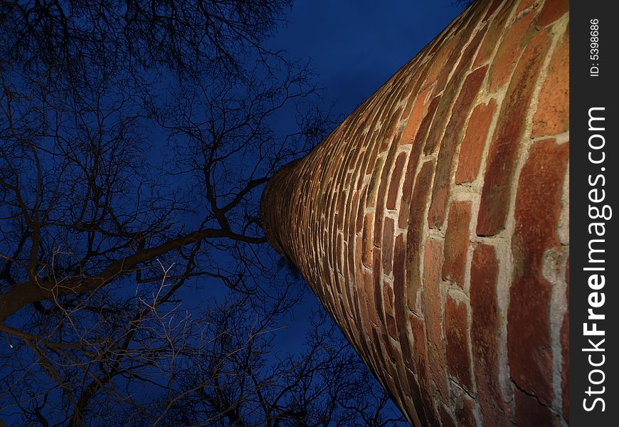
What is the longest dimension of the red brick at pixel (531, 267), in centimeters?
close to 24 centimeters
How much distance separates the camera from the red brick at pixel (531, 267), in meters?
Maybe 0.42 meters.
